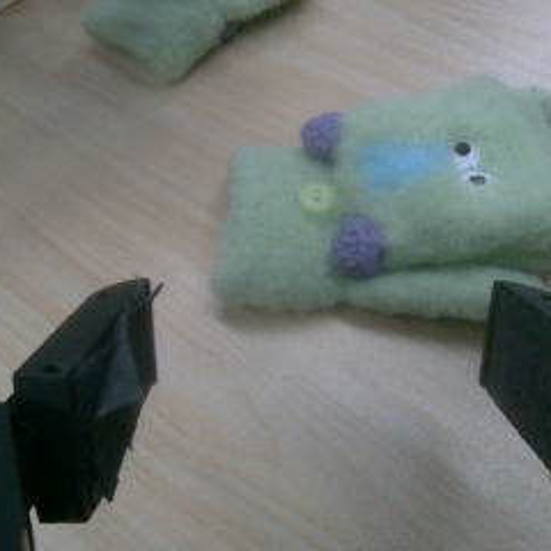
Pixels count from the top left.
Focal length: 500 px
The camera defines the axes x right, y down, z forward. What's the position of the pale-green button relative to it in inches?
0.5, -0.9, 5.9
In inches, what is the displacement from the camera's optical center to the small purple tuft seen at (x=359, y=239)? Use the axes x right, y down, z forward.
0.9, -0.4, 5.3
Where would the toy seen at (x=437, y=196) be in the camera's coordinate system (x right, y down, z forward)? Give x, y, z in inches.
1.7, -0.8, 5.3
